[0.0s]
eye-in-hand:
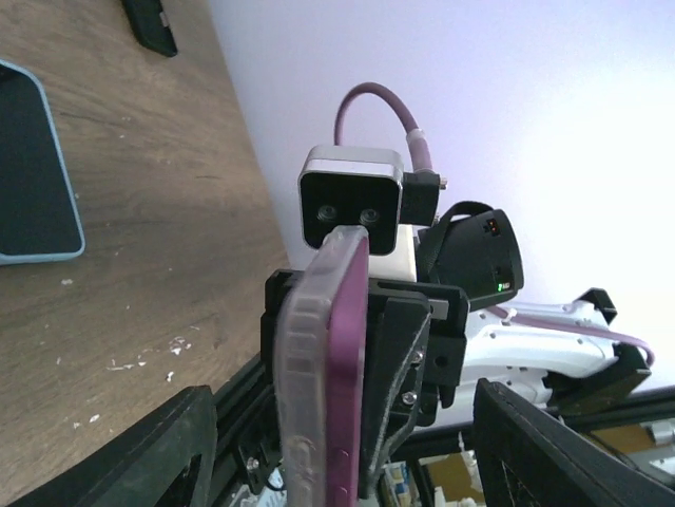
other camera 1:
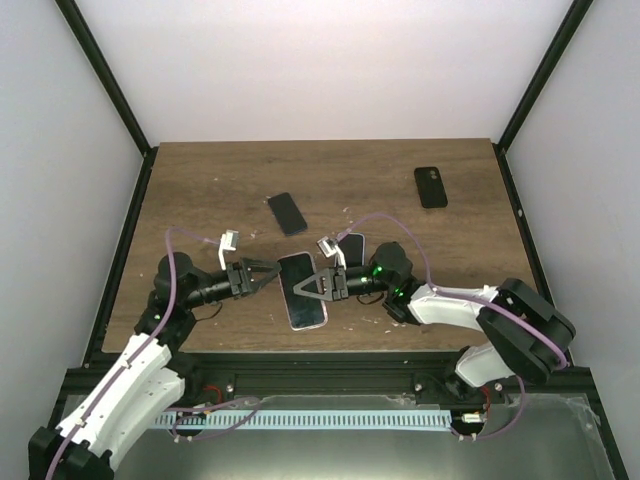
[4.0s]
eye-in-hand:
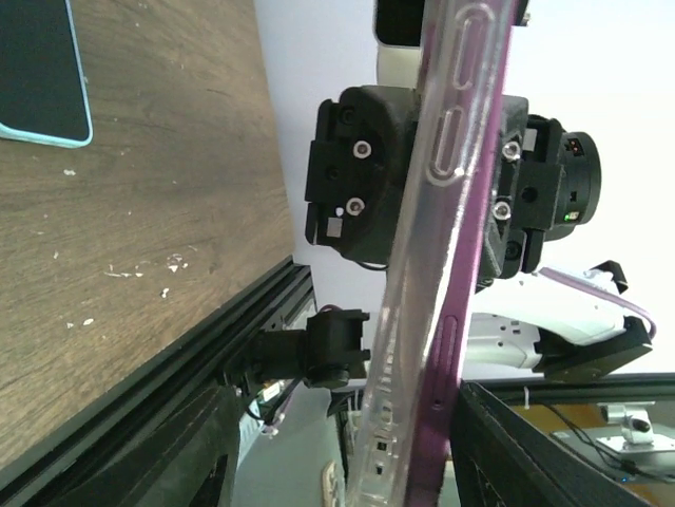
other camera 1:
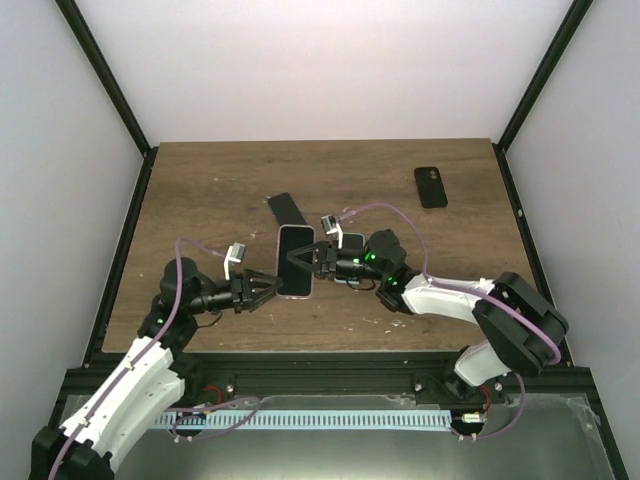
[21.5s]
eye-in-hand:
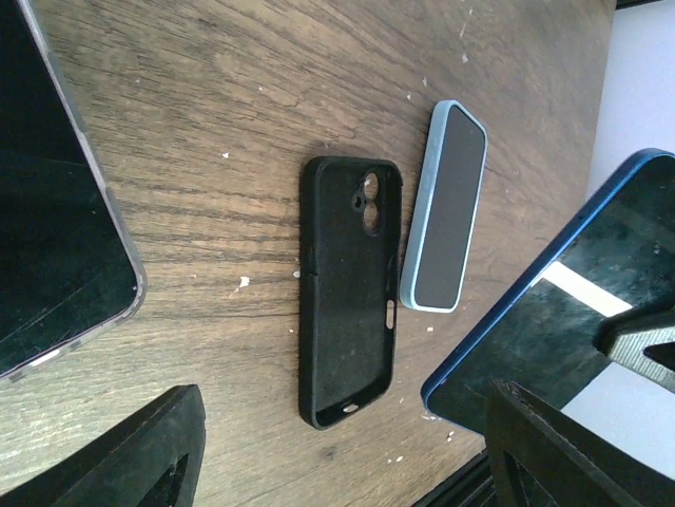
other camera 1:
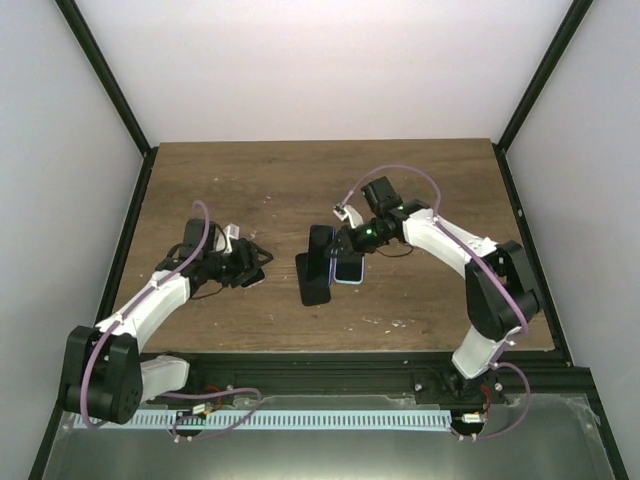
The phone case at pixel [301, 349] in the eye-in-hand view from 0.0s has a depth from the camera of 8.7 centimeters.
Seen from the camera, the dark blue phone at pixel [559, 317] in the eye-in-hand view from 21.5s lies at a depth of 18.2 centimeters.
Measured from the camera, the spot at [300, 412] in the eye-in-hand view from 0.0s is 9.1 centimeters away.
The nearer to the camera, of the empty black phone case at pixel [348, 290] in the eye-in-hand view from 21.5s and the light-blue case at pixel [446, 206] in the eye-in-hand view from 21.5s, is the empty black phone case.
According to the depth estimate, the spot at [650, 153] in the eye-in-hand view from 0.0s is 67.8 centimeters from the camera.
